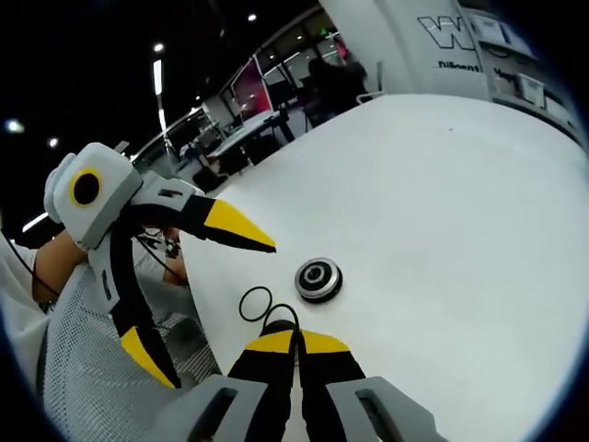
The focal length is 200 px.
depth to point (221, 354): 7 inches.
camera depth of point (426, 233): 7 inches.
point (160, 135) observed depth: 136 inches.
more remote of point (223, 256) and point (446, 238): Point (223, 256).
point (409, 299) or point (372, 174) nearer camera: Point (409, 299).
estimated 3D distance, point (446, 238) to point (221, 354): 10 inches.
